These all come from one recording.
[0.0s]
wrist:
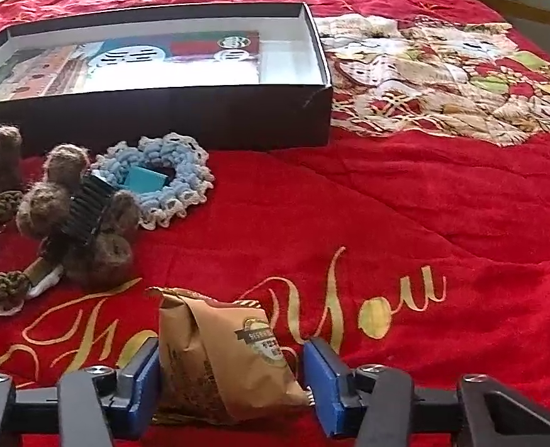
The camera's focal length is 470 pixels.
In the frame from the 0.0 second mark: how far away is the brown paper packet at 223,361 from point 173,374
1.4 centimeters
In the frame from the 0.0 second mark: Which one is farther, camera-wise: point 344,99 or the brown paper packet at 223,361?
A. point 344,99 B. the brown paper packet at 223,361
A
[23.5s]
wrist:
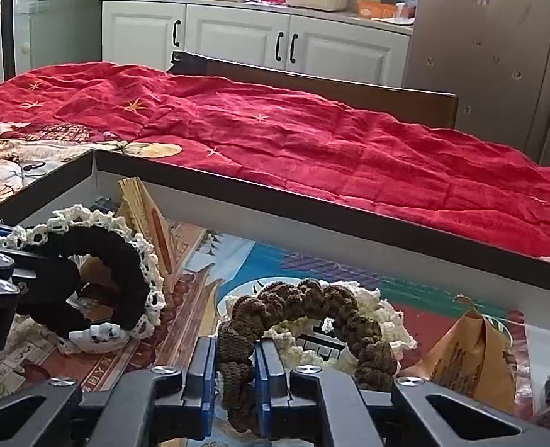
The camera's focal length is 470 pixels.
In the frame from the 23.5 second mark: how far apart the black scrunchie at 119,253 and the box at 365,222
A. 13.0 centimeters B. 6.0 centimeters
A
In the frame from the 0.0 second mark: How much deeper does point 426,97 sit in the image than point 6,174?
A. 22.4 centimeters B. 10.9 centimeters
B
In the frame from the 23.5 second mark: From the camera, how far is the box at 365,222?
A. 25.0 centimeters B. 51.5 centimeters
A
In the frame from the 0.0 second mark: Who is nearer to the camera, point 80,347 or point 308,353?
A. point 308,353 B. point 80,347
A
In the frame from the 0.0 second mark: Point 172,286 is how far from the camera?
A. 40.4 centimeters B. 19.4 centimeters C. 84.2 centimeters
B
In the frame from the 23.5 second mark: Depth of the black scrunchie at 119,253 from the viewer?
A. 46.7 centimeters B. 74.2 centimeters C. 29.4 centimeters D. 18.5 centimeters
D
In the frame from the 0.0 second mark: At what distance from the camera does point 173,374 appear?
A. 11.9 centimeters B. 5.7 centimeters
A
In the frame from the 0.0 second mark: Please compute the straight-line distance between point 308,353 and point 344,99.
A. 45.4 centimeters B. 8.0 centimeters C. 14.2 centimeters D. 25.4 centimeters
D
